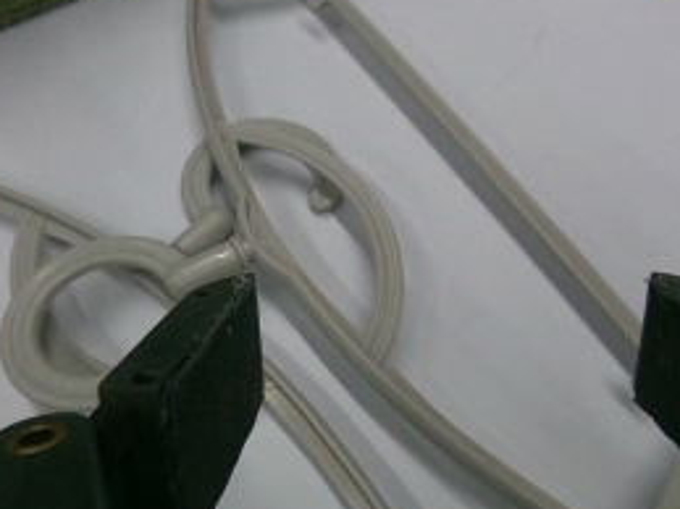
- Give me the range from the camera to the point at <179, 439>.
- Approximately 7.0 cm.
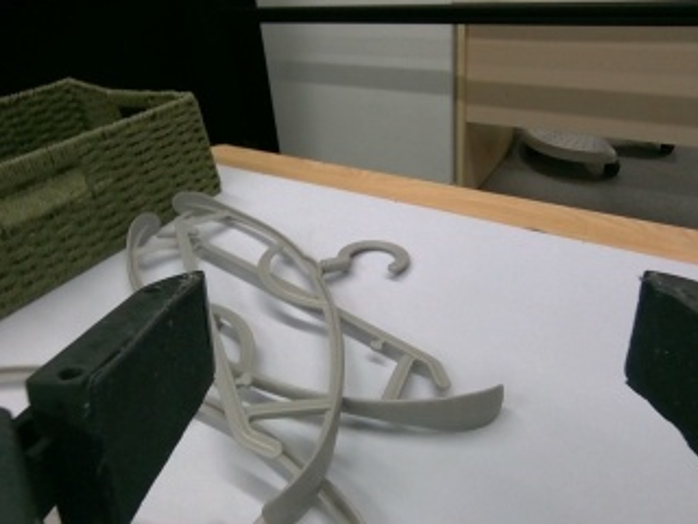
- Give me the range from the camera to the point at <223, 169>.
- Approximately 65.7 cm.
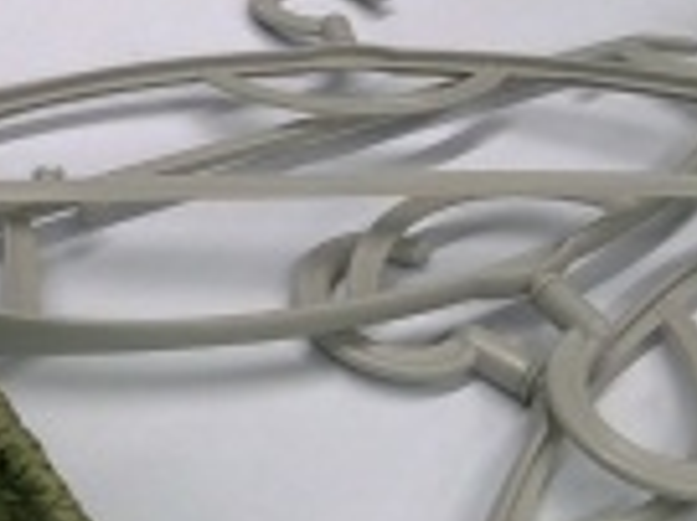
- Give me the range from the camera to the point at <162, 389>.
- Approximately 33.5 cm.
